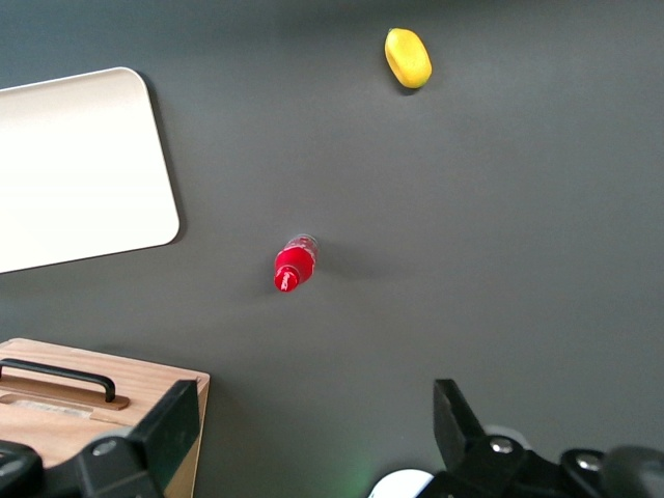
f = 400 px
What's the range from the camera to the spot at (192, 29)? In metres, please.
The camera is 0.579 metres from the spot at (192, 29).
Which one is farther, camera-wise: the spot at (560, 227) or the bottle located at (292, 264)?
The spot at (560, 227).
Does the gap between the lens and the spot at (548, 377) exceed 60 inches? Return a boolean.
False
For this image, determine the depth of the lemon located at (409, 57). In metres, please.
Close to 0.537 metres.
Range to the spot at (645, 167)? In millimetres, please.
It's 597 millimetres away.
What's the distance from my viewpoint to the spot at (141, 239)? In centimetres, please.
62.9 centimetres, roughly.
